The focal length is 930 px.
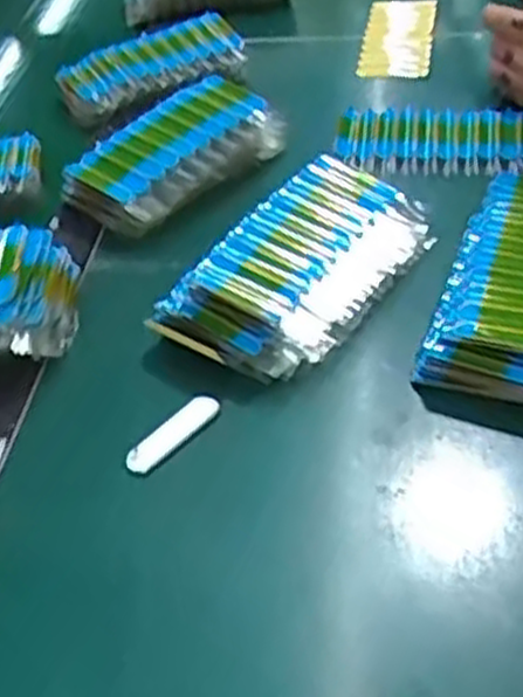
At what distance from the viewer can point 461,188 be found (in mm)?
636

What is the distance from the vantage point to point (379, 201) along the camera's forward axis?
1.951 ft

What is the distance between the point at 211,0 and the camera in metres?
0.891

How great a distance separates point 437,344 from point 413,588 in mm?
147

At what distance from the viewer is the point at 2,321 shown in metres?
0.530

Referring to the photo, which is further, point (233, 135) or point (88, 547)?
point (233, 135)

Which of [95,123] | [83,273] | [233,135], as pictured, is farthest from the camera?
[95,123]

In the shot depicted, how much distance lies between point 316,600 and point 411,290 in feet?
0.728

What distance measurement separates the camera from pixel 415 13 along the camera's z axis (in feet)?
2.738

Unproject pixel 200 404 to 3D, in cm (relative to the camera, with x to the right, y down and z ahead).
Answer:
(-3.4, 3.1, 52.3)

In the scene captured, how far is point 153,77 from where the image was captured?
0.774m

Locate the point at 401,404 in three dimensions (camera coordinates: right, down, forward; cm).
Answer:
(7.8, 3.1, 51.8)

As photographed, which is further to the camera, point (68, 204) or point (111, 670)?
point (68, 204)

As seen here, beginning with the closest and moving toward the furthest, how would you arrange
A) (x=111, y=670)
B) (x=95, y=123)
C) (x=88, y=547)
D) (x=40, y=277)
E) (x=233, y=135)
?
1. (x=111, y=670)
2. (x=88, y=547)
3. (x=40, y=277)
4. (x=233, y=135)
5. (x=95, y=123)

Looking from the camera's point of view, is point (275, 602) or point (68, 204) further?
point (68, 204)

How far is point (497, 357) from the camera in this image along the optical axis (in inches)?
19.62

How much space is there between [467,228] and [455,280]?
5.6cm

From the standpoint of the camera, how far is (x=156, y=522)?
46.7cm

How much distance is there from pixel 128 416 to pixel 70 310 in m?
0.087

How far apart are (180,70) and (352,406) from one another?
389mm

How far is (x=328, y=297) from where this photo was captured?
0.545 meters

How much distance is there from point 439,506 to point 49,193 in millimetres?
410

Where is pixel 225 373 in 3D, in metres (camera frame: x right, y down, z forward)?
(-0.020, 0.014, 0.531)
